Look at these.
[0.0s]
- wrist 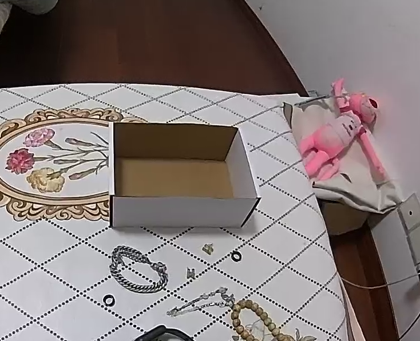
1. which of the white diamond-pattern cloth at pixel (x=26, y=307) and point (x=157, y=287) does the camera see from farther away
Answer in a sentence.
Given the white diamond-pattern cloth at pixel (x=26, y=307) and point (x=157, y=287), the farther one from the lens is point (x=157, y=287).
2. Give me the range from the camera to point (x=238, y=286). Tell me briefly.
Looking through the camera, point (x=238, y=286) is about 41.2 cm away.
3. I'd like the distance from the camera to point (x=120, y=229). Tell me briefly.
Measured from the camera, point (x=120, y=229) is 41.9 cm away.
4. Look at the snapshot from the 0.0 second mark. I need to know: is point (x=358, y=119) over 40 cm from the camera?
Yes.
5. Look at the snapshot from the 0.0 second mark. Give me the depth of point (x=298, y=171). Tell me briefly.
The scene depth at point (x=298, y=171) is 56.0 cm.
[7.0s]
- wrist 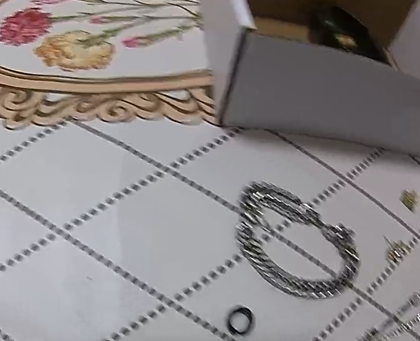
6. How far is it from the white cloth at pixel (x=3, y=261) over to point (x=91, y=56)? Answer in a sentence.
Point (x=91, y=56) lies at a distance from the white cloth at pixel (x=3, y=261) of about 13.9 cm.
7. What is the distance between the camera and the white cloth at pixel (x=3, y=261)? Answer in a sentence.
The photo places the white cloth at pixel (x=3, y=261) at a depth of 13.9 cm.
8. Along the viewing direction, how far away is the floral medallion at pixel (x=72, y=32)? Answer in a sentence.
The distance from the camera to the floral medallion at pixel (x=72, y=32) is 22.0 cm.
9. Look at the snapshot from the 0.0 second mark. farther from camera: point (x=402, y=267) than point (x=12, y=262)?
Yes.
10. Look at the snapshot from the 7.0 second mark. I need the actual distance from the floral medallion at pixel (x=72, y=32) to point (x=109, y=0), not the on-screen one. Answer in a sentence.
Taking depth into account, the floral medallion at pixel (x=72, y=32) and point (x=109, y=0) are 4.7 cm apart.
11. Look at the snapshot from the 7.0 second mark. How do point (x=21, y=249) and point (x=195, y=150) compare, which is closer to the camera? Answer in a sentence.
From the camera's viewpoint, the closer of point (x=21, y=249) and point (x=195, y=150) is point (x=21, y=249).
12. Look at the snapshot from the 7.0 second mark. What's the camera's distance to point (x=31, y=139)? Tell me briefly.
Measured from the camera, point (x=31, y=139) is 17.3 cm away.
